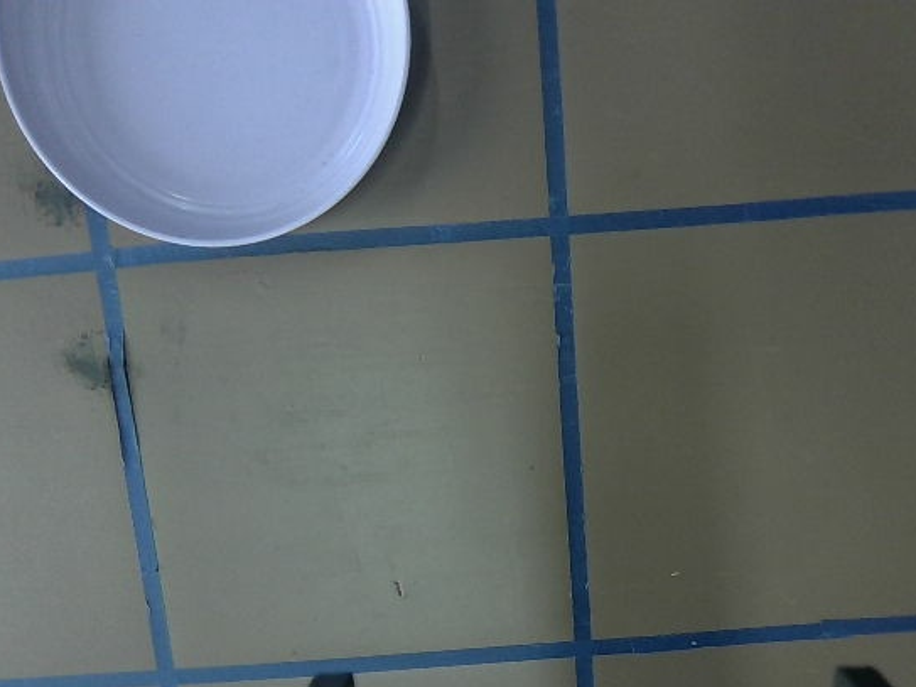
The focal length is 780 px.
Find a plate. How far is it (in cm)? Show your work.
Position in the image: (206, 122)
Edges: (19, 123), (393, 123)
Size in the image = 393 - 19 = 374 px
Actual size ≈ 18.1 cm
Depth = focal length · actual size / size in the image = 780 · 18.1 / 374 = 37.7 cm
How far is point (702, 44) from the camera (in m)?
0.397
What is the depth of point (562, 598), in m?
0.448
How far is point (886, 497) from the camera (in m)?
0.439
